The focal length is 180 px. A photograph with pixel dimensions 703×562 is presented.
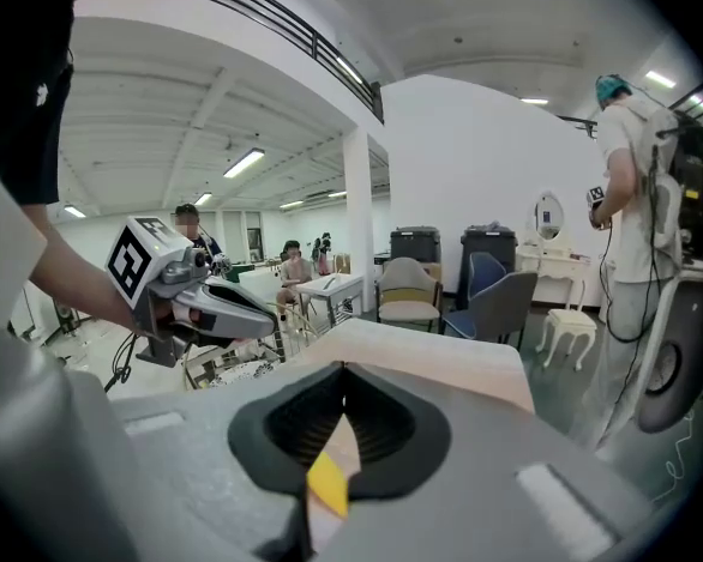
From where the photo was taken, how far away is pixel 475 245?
1.668 m

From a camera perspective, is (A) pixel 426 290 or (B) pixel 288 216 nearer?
(A) pixel 426 290

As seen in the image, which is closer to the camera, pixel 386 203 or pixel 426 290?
pixel 426 290

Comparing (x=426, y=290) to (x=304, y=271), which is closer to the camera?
(x=426, y=290)

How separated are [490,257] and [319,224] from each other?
5.069 metres

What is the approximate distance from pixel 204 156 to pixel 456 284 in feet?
14.654

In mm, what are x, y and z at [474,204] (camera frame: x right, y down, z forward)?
(1707, -1044, 2118)

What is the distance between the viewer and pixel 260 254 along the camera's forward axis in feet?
17.328

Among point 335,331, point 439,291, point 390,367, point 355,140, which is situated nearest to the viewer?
point 390,367

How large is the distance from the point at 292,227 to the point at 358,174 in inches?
166.74

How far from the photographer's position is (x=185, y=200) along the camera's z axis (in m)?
3.591

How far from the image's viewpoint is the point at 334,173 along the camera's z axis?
4.030 metres

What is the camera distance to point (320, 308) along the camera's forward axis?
11.318ft

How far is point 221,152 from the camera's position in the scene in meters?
2.096

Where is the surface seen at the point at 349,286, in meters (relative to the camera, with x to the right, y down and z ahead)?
(-0.019, 0.067, 2.012)

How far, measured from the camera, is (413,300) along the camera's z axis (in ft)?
5.254

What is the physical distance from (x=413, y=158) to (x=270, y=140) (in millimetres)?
2194

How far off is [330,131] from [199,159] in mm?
2219

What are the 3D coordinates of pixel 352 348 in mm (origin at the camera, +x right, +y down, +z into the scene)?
(3, 216, 563)

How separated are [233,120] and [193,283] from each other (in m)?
2.644

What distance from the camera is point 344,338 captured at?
2.020ft

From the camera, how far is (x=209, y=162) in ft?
7.372

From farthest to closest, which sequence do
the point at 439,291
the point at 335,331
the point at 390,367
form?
1. the point at 439,291
2. the point at 335,331
3. the point at 390,367
